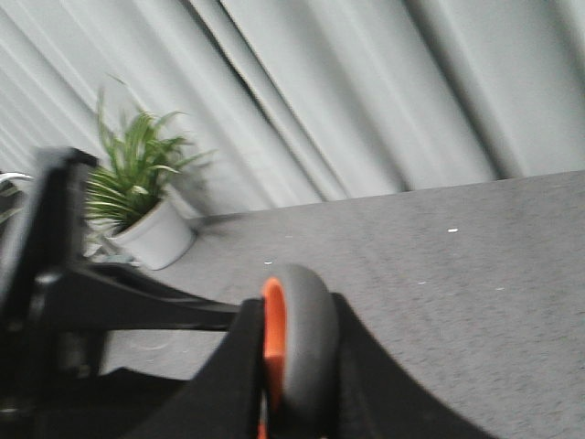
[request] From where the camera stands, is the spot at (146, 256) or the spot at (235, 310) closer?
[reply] the spot at (235, 310)
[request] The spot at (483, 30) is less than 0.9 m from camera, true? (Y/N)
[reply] Y
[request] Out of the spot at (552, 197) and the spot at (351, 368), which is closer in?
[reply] the spot at (351, 368)
